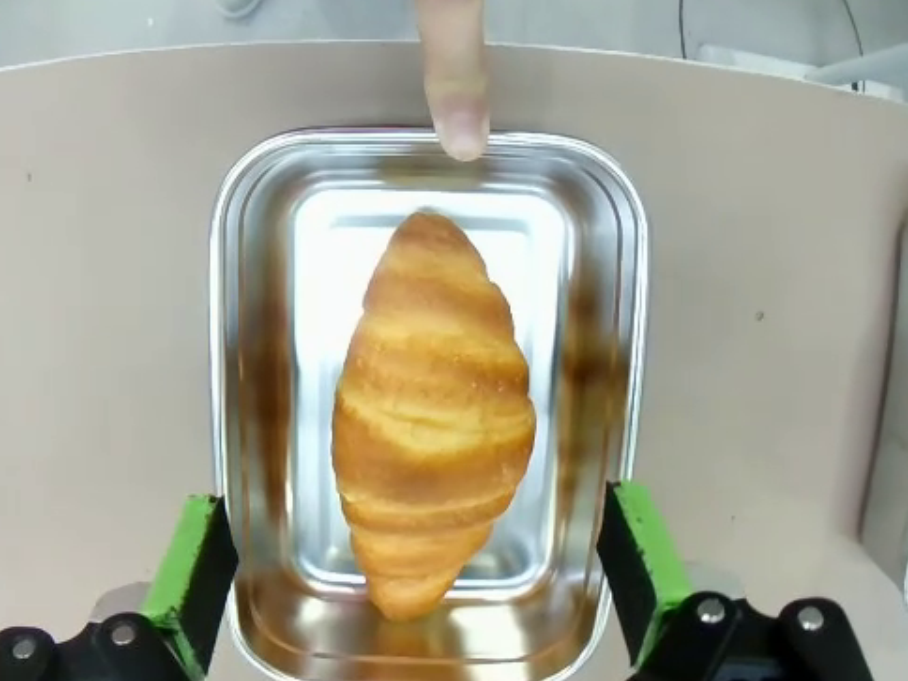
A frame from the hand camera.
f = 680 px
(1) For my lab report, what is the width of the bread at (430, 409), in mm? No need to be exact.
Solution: About 65 mm.
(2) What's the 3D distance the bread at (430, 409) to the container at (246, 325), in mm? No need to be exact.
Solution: About 66 mm.
